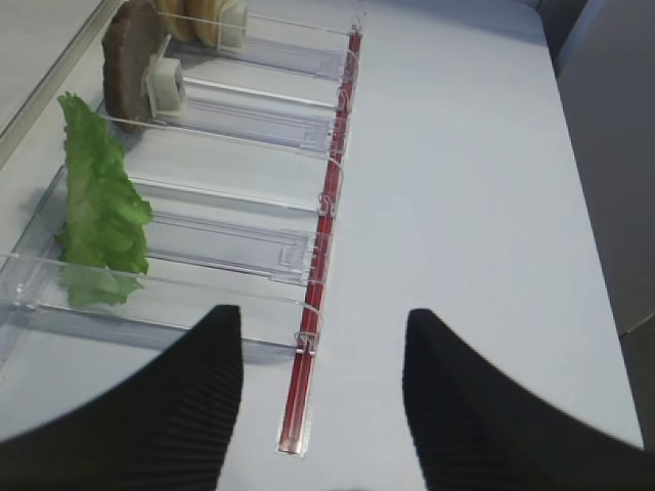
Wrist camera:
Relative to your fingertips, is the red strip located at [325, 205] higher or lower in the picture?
Higher
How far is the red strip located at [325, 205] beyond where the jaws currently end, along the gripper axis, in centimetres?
Roughly 24.0 cm
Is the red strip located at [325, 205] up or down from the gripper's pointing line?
Down
